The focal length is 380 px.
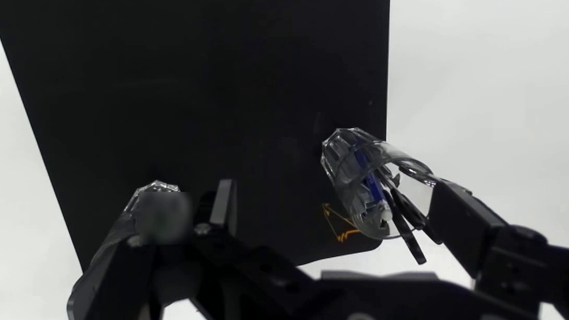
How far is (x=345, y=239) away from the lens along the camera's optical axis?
494 mm

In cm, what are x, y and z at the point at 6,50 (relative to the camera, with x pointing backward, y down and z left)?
(-34.3, -10.3, 26.1)

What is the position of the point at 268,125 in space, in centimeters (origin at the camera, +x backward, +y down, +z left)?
(-41.5, -3.8, 1.8)

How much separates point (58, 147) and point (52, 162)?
0.019 metres

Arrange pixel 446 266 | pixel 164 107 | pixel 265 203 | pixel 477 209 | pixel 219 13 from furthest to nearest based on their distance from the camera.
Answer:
1. pixel 446 266
2. pixel 265 203
3. pixel 164 107
4. pixel 219 13
5. pixel 477 209

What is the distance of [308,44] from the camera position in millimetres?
390

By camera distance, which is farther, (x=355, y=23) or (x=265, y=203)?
(x=265, y=203)

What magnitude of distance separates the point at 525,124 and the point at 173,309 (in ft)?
1.633

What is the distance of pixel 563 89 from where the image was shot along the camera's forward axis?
46.6 centimetres

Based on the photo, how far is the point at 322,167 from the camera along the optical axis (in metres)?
0.448

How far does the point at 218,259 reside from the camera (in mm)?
101

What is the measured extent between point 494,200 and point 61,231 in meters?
0.538

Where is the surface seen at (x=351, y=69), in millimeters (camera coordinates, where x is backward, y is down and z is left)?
(-409, -98, -72)

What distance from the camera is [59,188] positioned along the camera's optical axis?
40.2 cm

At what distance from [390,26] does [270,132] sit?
0.168m

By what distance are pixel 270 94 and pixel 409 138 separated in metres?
0.178

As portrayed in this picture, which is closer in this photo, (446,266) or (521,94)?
(521,94)

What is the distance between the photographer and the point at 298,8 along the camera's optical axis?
0.374 meters

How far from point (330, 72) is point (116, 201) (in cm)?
27.4

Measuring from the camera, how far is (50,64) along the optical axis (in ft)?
1.160

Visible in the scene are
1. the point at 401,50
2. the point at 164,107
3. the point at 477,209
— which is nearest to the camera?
the point at 477,209

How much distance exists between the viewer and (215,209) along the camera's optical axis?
0.126 m

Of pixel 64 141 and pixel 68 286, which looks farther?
pixel 68 286
